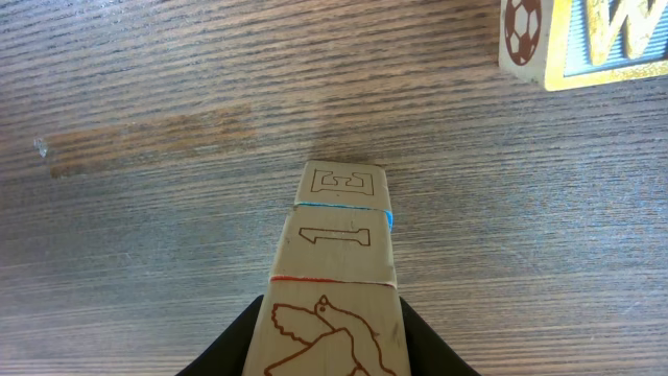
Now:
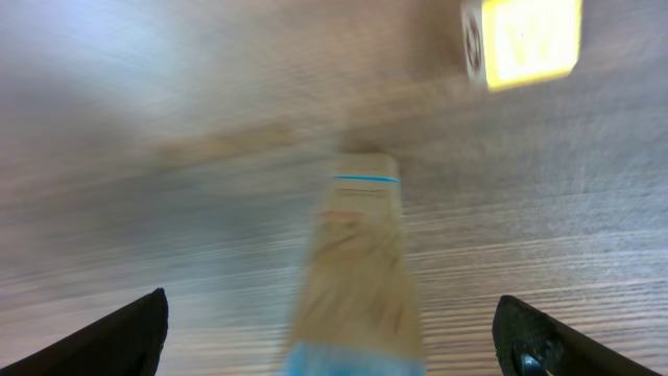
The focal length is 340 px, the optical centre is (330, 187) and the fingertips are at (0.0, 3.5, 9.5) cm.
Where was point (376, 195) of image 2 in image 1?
[359, 241]
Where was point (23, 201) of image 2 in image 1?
out of view
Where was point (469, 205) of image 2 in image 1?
[475, 232]
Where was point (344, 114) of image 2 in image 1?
[323, 108]
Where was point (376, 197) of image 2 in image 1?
[359, 244]
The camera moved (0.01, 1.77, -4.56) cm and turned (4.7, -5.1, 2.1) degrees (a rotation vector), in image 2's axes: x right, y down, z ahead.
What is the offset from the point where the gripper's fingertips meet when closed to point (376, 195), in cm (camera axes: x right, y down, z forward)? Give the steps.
Same point in image 1: (359, 241)
Lens distortion: small
Without the rotation = (359, 241) rotated by (-4.7, 5.1, -2.1) degrees = (393, 269)
Disparity in y = 269 - 195 = 74 px
Pixels from centre = 269 - 187 = 82 px
Depth = (focal length * move down - pixels from centre * move ahead) / disparity = (340 * 1.77 - 82 * (-4.56)) / 74 = (601.8 - (-373.92)) / 74 = 975.72 / 74 = 13.2 cm
Right of the camera = (x - centre x) * depth / focal length = (376 - 330) * 13.2 / 340 = 1.8 cm
Down from the camera = (y - centre y) * depth / focal length = (195 - 187) * 13.2 / 340 = 0.3 cm
Offset = (right, down, depth) - fingertips = (1.8, 0.3, 13.2) - (0.0, 3.5, 9.5) = (1.8, -3.2, 3.7) cm
Is that point where the fingertips would close? no
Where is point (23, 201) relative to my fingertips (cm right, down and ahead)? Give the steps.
Same point in image 1: out of view, so can't triangulate
Depth ≈ 21.1 cm
Right of the camera ≈ -19.4 cm
Down from the camera ≈ 0.9 cm
Offset = (right, down, depth) - fingertips = (-19.4, 0.9, 21.1) - (0.0, 3.5, 9.5) = (-19.4, -2.6, 11.6) cm
Is that point where the fingertips would close? no
